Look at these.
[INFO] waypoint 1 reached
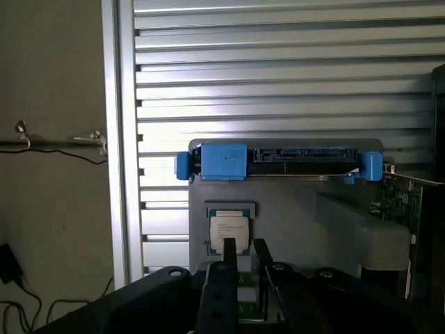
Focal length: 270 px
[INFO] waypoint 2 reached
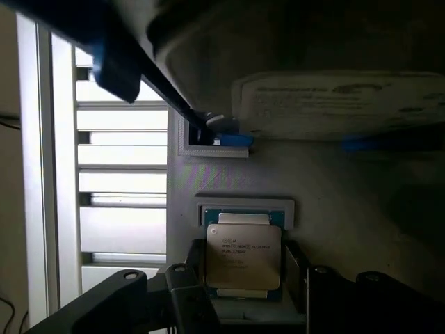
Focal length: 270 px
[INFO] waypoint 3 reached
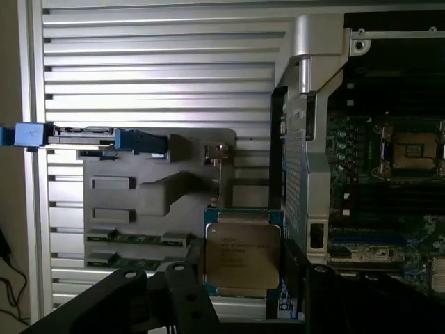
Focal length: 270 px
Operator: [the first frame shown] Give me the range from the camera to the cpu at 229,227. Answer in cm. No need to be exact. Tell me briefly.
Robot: Approximately 30 cm.
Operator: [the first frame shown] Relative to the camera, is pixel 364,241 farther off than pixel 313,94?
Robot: No.
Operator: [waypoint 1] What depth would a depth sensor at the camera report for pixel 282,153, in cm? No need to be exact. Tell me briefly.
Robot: The camera is 16 cm from pixel 282,153.
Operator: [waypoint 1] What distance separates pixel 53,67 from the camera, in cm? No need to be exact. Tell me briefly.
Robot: About 116 cm.
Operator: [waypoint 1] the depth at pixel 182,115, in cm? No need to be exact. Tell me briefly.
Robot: 31 cm or so.
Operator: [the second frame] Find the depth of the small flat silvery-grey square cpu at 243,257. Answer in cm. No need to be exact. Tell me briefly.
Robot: The small flat silvery-grey square cpu at 243,257 sits about 15 cm away.
